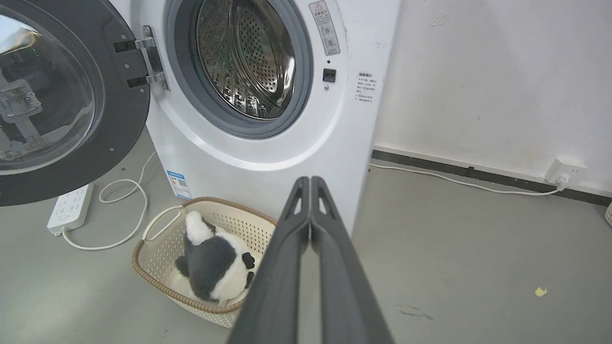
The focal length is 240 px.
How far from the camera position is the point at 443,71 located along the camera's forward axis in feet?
2.569

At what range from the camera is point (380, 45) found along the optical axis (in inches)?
13.53

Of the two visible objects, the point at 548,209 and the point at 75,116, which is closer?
the point at 75,116

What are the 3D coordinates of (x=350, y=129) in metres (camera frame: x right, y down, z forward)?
(0.084, -0.073, 0.434)

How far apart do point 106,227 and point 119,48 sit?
0.563 meters

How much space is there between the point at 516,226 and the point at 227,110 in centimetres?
97.5

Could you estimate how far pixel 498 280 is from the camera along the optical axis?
23.61 inches

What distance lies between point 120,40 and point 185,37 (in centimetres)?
12.4

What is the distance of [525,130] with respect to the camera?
791 millimetres

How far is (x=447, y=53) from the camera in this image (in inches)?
29.62

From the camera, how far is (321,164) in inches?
19.75

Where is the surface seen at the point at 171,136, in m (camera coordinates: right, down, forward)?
(-0.359, -0.088, 0.630)

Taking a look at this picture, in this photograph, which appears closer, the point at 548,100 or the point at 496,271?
the point at 496,271

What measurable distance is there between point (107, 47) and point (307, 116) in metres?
0.415

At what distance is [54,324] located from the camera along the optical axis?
19.40 inches

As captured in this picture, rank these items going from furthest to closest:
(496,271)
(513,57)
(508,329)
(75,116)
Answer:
(513,57), (496,271), (508,329), (75,116)

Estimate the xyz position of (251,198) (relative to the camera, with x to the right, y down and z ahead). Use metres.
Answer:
(-0.147, 0.083, 0.653)

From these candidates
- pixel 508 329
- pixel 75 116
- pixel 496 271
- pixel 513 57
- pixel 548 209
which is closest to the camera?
pixel 75 116

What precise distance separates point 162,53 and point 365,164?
50.7cm

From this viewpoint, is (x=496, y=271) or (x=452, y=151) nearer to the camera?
(x=496, y=271)

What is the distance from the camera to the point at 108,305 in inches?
21.07

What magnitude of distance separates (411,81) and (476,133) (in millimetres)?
310

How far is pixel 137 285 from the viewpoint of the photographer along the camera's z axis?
0.577 m
